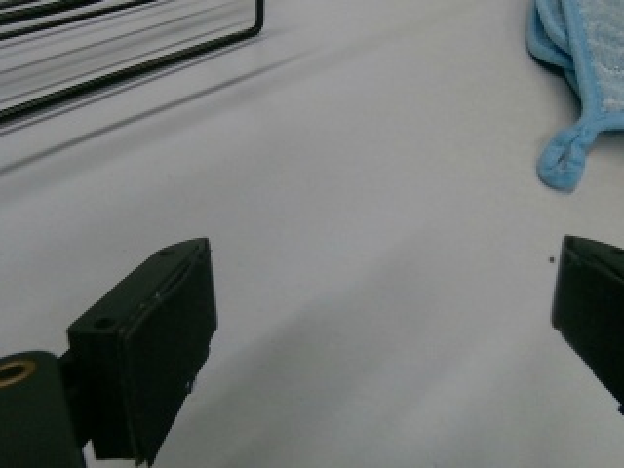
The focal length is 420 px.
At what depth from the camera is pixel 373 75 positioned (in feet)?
0.714

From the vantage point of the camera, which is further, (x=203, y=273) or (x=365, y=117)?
(x=365, y=117)

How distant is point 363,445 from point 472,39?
0.750ft

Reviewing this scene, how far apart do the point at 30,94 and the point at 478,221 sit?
0.201 m

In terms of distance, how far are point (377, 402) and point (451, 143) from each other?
12.3 cm

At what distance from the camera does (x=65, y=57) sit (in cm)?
20.8

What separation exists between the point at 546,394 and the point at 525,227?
6.7 centimetres

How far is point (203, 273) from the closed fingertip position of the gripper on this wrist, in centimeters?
4.6

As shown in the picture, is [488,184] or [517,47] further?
[517,47]

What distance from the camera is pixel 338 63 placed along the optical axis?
22.1cm

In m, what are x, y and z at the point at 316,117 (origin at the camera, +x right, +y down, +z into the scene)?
(0.003, -0.054, 0.197)

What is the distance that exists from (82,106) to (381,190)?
13.5 cm

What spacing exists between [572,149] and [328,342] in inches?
5.72

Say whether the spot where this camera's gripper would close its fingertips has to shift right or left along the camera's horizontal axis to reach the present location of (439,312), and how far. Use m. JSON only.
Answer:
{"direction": "right", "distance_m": 0.028}

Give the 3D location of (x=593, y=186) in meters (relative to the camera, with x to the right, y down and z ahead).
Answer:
(0.129, -0.022, 0.184)

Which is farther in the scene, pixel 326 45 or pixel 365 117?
pixel 326 45

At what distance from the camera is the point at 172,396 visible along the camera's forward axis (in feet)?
0.253

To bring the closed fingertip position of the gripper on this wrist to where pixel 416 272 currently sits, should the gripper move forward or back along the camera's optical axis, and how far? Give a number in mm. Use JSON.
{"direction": "forward", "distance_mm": 42}

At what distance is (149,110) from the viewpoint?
192mm

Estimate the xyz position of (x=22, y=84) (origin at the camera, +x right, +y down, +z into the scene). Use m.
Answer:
(-0.128, -0.066, 0.195)

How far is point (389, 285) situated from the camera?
15.1 centimetres

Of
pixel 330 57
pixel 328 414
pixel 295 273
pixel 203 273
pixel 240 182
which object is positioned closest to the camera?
pixel 203 273

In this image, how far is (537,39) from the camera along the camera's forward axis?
237mm

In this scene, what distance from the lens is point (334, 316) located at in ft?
0.469

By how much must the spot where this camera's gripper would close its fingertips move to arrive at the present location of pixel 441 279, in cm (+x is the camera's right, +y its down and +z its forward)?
(3.1, 0.9, 4.1)

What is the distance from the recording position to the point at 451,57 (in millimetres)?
232

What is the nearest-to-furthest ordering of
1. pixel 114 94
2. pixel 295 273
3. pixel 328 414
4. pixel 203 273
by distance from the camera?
pixel 203 273 → pixel 328 414 → pixel 295 273 → pixel 114 94
